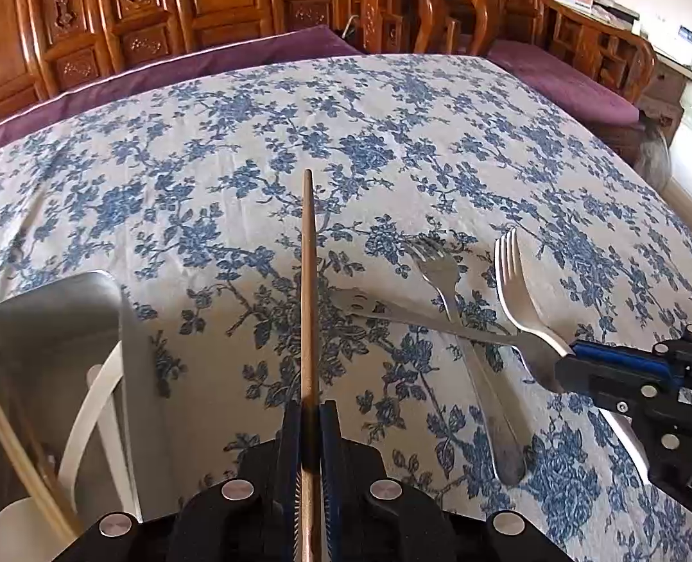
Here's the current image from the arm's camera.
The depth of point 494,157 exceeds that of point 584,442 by 18.2 cm.
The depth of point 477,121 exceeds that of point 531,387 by 21.0 cm.
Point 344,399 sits 20.1 cm from the camera.
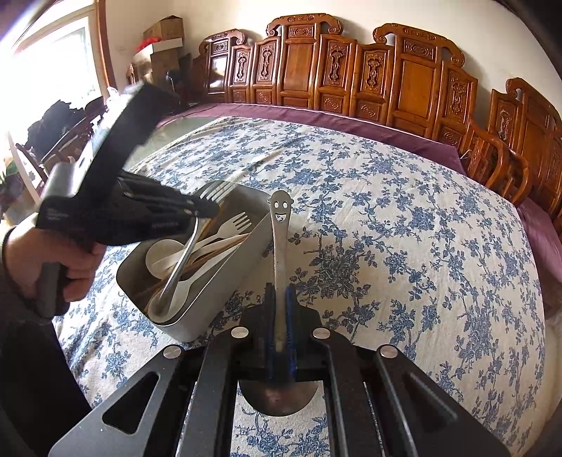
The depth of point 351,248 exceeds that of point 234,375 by 21.7 cm.
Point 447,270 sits 24.0 cm from the camera.
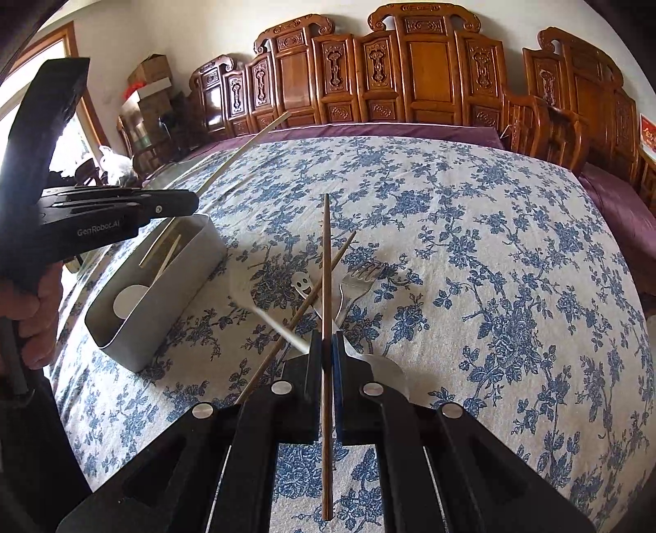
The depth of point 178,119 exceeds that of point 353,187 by 102.9 cm.
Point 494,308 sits 18.3 cm from the camera.
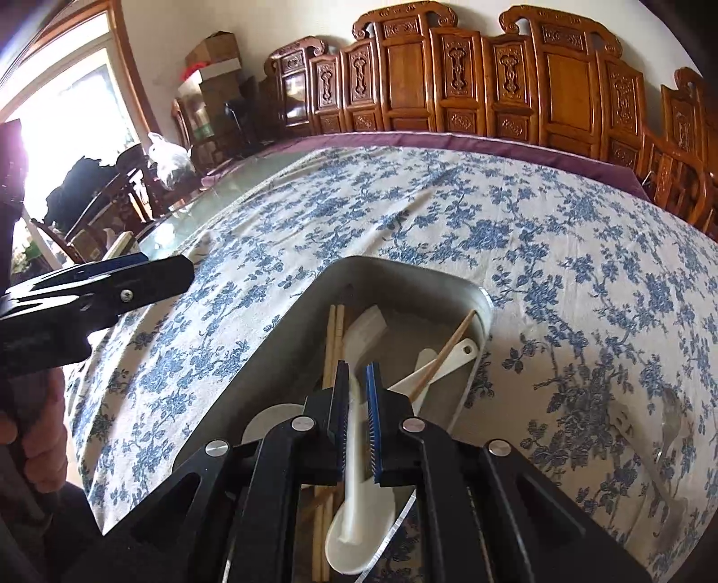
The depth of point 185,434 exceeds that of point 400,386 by 2.7 cm.
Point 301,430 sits 7.5 cm from the camera.
